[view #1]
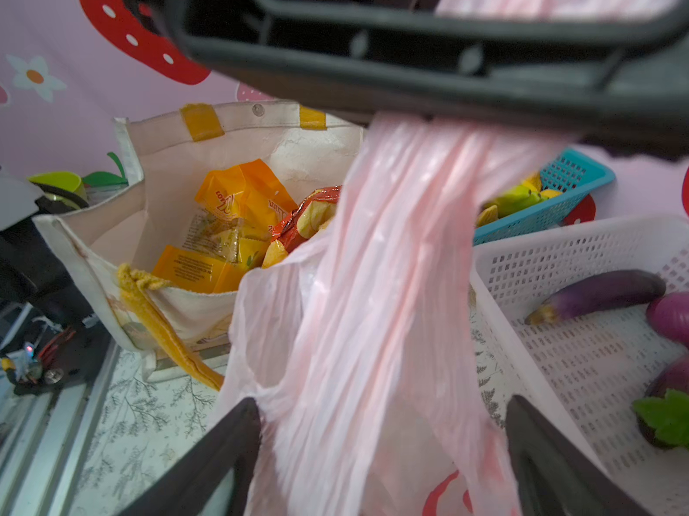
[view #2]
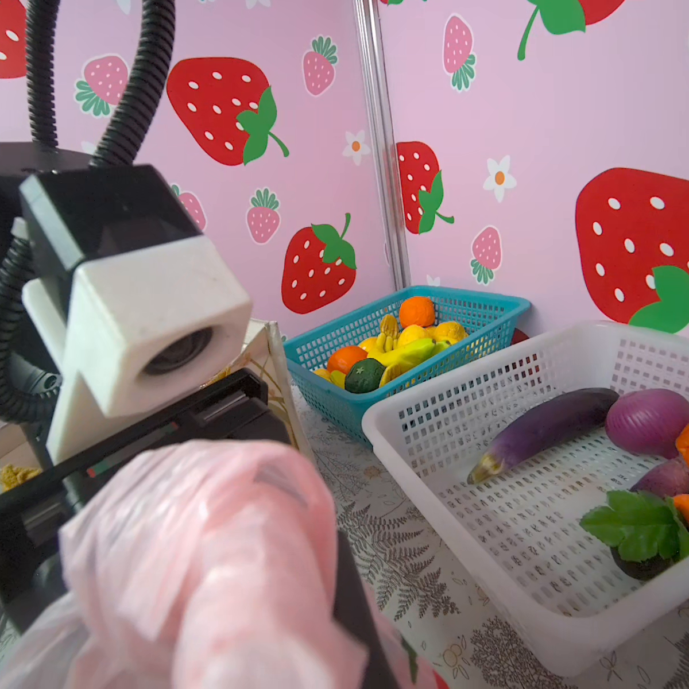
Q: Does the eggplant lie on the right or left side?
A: right
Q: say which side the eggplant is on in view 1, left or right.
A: right
